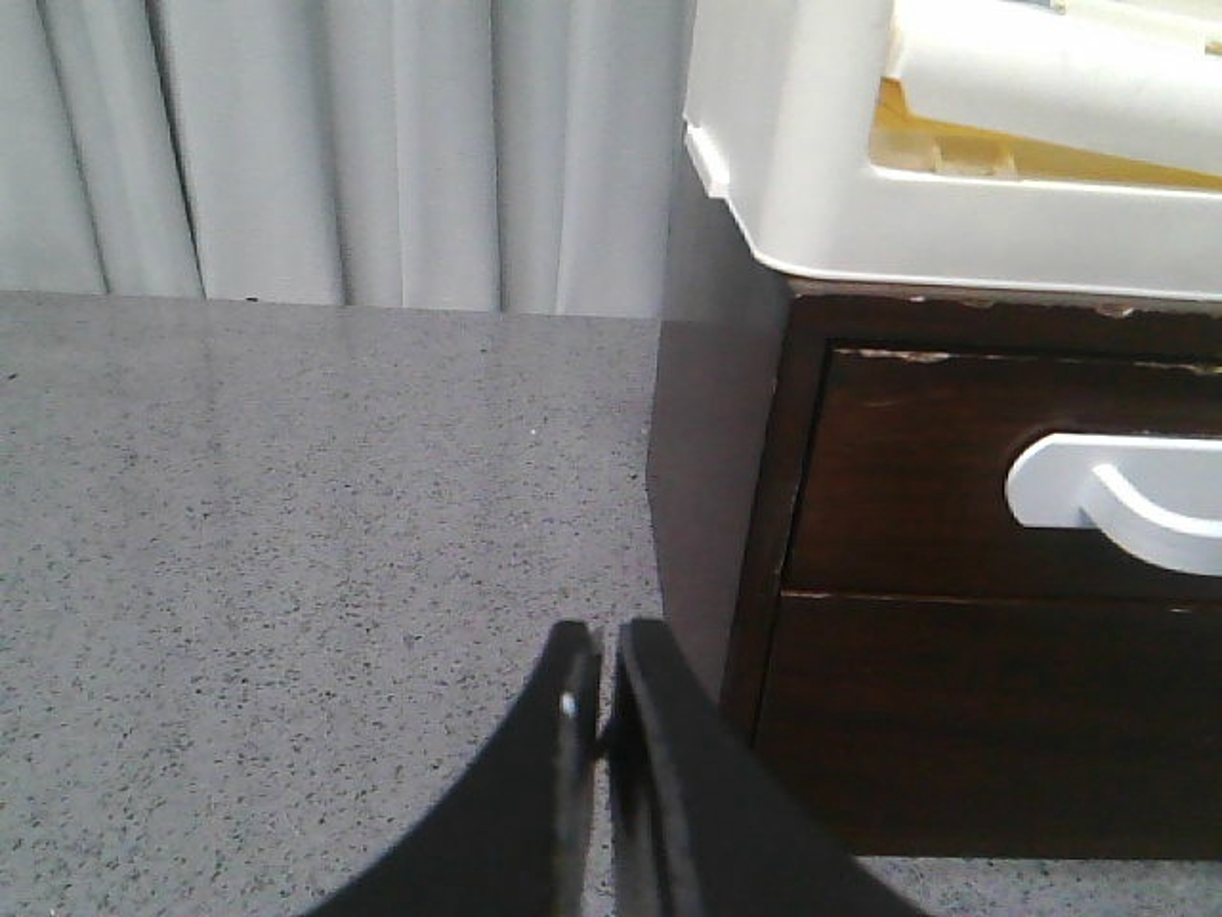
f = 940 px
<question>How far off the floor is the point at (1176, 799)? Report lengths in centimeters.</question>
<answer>Approximately 3.4 centimetres</answer>
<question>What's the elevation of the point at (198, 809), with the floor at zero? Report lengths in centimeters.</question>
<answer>Approximately 0.0 centimetres</answer>
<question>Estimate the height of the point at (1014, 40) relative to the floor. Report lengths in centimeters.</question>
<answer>Approximately 27.2 centimetres</answer>
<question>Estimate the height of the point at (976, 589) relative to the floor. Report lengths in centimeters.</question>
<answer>Approximately 12.1 centimetres</answer>
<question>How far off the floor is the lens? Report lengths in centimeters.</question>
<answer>Approximately 29.4 centimetres</answer>
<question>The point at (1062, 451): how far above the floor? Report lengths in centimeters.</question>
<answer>Approximately 17.1 centimetres</answer>
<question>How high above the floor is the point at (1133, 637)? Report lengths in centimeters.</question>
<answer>Approximately 10.5 centimetres</answer>
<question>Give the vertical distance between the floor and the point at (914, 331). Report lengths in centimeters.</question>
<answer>Approximately 20.2 centimetres</answer>
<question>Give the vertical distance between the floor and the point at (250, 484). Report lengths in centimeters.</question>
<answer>Approximately 0.0 centimetres</answer>
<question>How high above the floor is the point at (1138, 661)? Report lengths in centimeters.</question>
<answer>Approximately 9.6 centimetres</answer>
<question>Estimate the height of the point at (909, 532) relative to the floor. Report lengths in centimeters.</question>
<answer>Approximately 14.0 centimetres</answer>
